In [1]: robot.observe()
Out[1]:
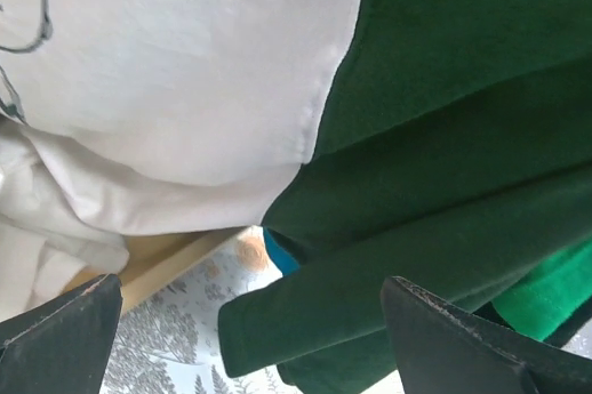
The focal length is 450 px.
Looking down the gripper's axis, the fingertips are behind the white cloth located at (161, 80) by 9.4 cm.
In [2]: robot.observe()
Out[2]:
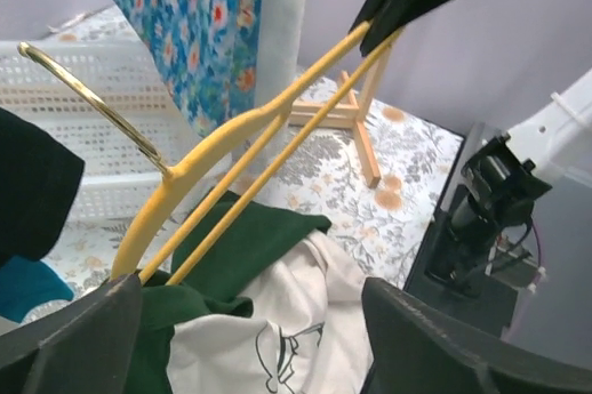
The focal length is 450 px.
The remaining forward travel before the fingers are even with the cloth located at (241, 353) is 7.5 cm.
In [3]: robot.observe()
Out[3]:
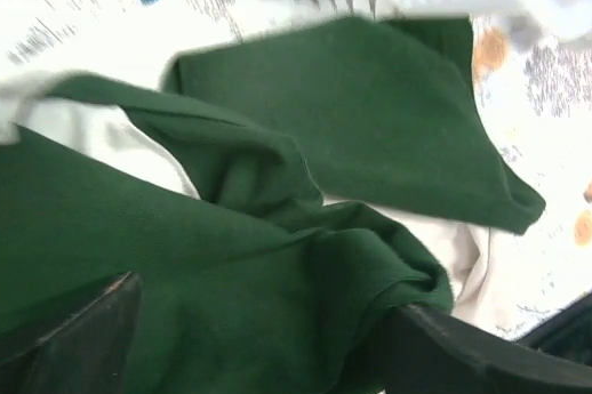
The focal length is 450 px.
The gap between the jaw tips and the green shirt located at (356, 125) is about 12.4 cm.
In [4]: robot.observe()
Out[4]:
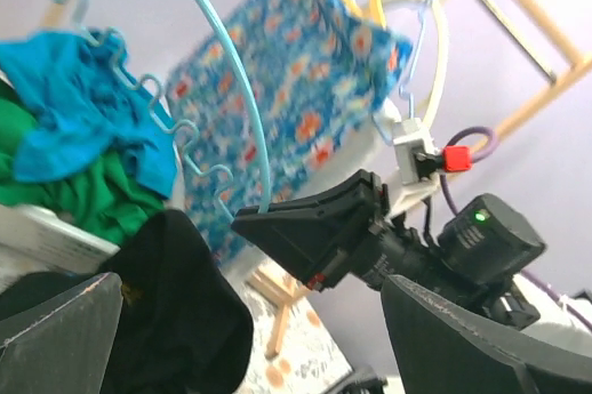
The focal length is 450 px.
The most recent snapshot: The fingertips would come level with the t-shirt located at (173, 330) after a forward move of 12.6 cm.
